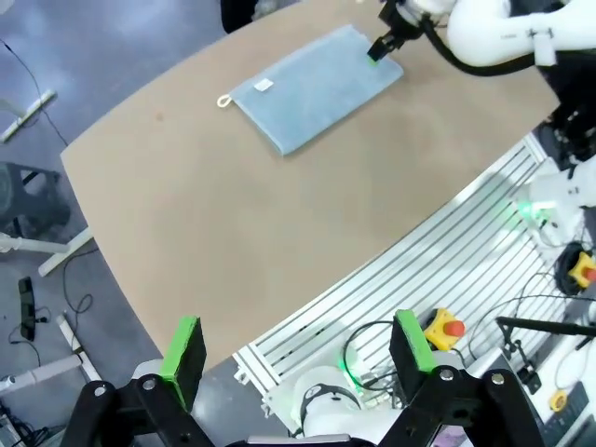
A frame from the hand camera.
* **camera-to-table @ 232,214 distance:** 64.4 cm
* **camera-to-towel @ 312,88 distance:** 67.9 cm
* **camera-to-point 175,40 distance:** 165.1 cm
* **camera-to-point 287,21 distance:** 70.4 cm
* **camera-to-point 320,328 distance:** 75.6 cm
